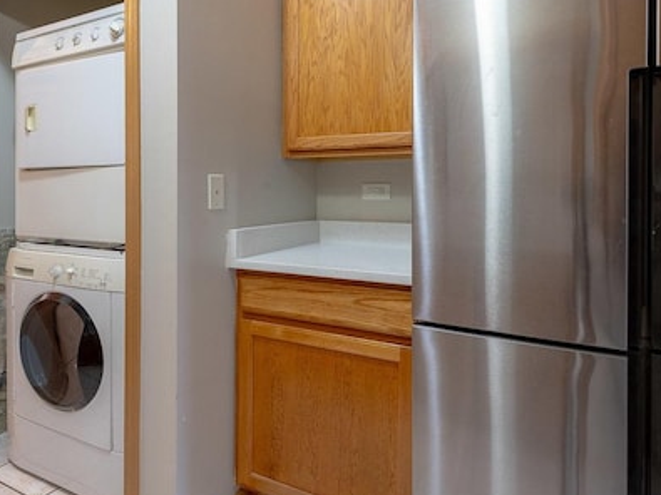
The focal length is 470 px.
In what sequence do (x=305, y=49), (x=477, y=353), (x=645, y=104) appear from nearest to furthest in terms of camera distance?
(x=645, y=104) → (x=477, y=353) → (x=305, y=49)

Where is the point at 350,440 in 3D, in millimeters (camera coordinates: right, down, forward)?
(53, 577, 1496)

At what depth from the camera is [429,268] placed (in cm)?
116

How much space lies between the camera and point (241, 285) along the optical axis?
63.8 inches

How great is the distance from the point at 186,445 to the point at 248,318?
1.38 feet

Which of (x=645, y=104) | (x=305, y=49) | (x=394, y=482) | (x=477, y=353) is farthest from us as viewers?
(x=305, y=49)

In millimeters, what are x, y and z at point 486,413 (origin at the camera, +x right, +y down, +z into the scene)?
(343, 368, 1129)

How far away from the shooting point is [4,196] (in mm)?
2148

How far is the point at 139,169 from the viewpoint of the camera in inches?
54.7

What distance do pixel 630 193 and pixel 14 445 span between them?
7.42 ft

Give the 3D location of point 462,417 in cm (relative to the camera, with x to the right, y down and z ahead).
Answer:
(30, 39, 115)

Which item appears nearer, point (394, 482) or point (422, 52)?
point (422, 52)

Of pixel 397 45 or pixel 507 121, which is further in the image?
pixel 397 45

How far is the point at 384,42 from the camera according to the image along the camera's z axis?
1.64m

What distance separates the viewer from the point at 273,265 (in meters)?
1.52

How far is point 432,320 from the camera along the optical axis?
117cm

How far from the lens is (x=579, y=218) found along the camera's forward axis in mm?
994

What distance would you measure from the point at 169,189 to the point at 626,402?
3.94ft

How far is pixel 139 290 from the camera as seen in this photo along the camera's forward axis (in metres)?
1.44

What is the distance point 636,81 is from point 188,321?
126cm

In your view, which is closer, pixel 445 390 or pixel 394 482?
pixel 445 390

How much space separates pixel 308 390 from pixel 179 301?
1.63 feet

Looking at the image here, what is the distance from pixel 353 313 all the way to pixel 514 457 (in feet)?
1.75
